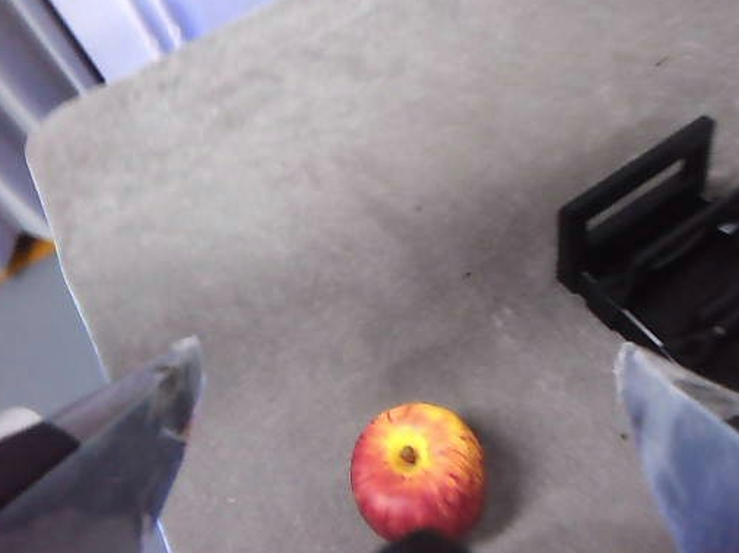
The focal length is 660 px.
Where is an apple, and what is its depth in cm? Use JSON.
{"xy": [416, 467], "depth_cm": 32.8}
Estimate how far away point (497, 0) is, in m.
0.638
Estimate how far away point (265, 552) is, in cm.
37.7
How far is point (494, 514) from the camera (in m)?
0.369
